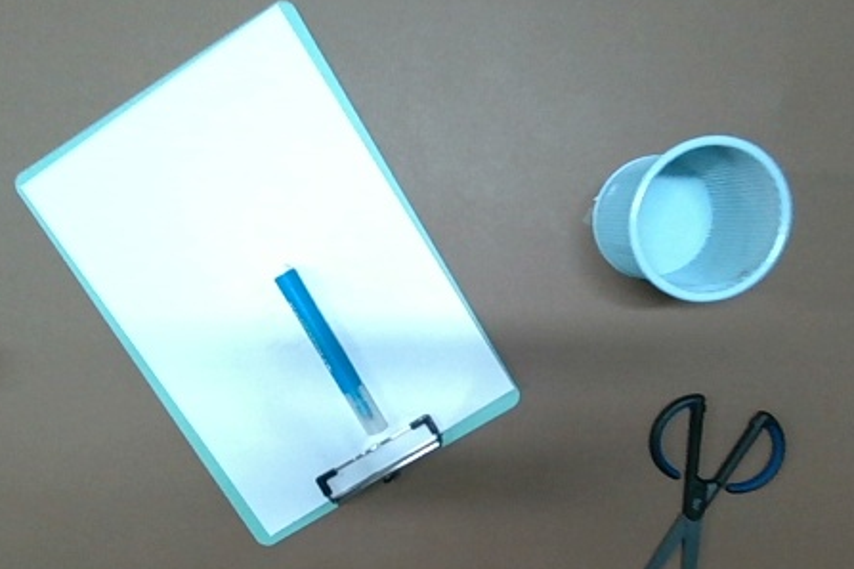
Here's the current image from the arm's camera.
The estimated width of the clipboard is 9 inches.
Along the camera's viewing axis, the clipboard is 19 inches out.
